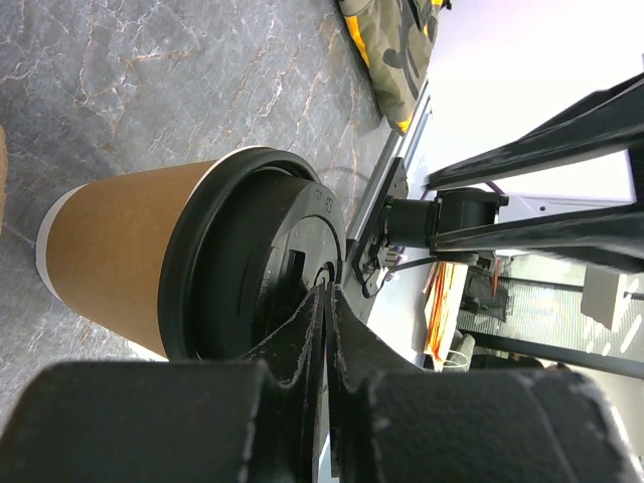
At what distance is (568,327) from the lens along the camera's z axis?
3.894 metres

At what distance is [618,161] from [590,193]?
0.234 feet

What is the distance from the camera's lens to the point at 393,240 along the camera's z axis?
1.664 feet

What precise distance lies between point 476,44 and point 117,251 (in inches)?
25.85

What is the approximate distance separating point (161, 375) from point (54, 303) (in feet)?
0.556

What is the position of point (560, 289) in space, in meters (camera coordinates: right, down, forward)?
(2.390, 0.476, 4.010)

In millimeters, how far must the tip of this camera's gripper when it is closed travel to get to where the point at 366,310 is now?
360

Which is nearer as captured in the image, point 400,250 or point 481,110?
point 400,250

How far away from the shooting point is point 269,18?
0.916ft

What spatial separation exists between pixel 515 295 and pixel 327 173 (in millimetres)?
4289

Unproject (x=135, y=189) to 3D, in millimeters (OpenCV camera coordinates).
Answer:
(-65, -18, 132)

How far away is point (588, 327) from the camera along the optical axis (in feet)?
12.537

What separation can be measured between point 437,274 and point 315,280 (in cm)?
72.1

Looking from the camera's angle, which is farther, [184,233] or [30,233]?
[30,233]

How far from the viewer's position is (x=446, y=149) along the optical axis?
0.797 meters

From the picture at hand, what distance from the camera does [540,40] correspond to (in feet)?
1.897

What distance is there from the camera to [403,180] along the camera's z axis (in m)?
0.574

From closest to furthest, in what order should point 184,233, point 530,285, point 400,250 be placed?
point 184,233, point 400,250, point 530,285

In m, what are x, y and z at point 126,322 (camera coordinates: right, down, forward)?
(-0.063, 0.025, 0.123)

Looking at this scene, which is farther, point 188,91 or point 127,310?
point 188,91

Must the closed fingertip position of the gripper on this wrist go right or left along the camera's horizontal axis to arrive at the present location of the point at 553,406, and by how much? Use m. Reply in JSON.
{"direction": "right", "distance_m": 0.020}

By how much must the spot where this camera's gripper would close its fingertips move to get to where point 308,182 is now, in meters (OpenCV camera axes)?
(-0.005, -0.038, -0.022)

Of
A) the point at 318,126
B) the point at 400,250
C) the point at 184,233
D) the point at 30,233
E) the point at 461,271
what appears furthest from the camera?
the point at 461,271

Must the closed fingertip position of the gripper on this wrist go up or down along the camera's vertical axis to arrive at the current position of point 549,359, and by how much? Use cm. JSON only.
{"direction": "down", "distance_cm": 113.3}

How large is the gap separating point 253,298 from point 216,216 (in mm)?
26

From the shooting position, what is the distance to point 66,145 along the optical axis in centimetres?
16.6

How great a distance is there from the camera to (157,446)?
0.098 feet
